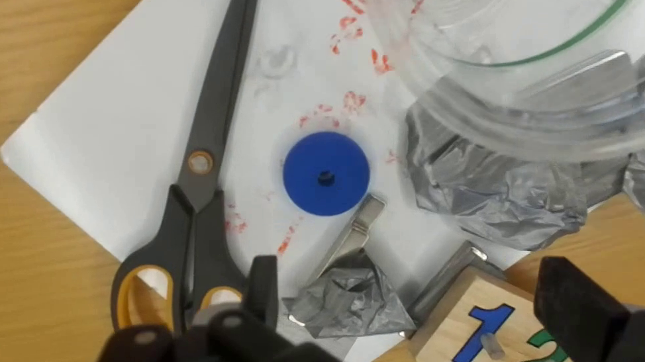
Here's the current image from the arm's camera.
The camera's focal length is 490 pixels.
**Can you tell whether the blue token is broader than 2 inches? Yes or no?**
no

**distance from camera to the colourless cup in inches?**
7.9 inches

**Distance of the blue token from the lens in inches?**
8.3 inches

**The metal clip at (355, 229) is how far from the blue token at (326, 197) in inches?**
0.9 inches

